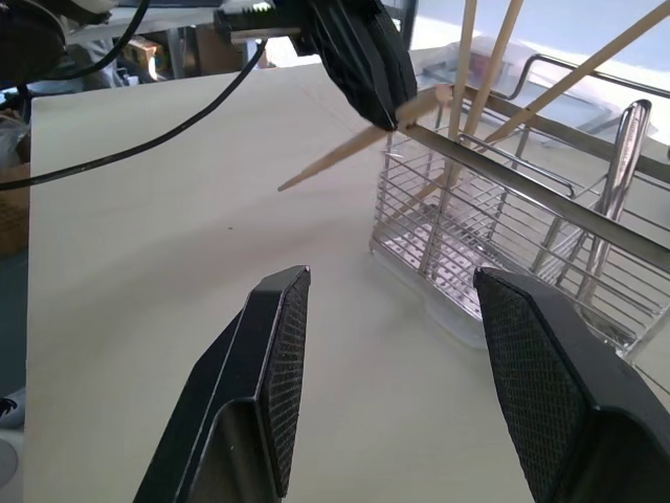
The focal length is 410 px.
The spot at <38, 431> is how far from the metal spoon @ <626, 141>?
I get 38.2 centimeters.
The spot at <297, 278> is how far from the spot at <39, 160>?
I get 51.3 centimeters.
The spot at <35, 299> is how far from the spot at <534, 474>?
I get 37.0 centimeters.
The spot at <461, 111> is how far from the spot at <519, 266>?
I get 11.3 centimeters.
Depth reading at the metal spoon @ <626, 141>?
Close to 22.4 centimeters.
